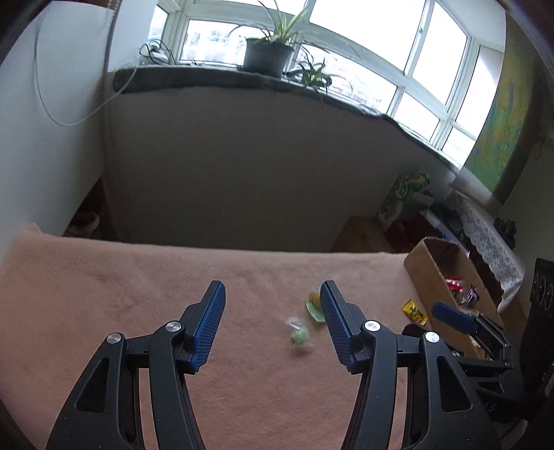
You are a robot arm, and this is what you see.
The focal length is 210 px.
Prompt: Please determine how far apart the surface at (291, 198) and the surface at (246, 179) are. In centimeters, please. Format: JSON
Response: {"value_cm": 18.0}

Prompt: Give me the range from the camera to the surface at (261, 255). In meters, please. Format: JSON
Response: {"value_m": 0.265}

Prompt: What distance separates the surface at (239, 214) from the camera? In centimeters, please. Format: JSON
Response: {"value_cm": 74.8}

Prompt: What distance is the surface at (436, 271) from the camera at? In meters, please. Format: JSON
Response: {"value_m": 0.251}

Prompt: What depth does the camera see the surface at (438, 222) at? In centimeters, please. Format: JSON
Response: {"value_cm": 70.4}

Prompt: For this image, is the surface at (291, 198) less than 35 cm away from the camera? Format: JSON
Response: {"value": false}

